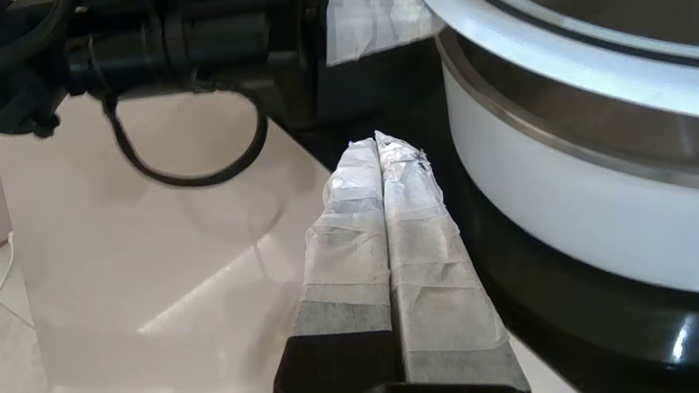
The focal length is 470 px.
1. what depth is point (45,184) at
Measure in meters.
0.491 m
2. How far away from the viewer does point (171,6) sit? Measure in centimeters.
24.3 cm
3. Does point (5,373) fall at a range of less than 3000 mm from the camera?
Yes
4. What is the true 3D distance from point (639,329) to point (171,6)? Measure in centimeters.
30.8 cm
